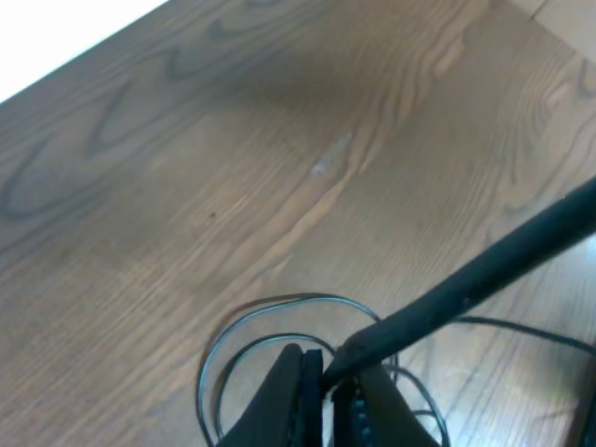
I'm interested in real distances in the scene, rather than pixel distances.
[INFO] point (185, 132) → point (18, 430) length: 328 mm.
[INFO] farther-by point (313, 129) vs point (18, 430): 167 mm.
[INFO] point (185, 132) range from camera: 488 mm.
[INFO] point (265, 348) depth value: 412 mm.
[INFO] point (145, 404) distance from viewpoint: 377 mm.
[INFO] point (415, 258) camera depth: 479 mm.
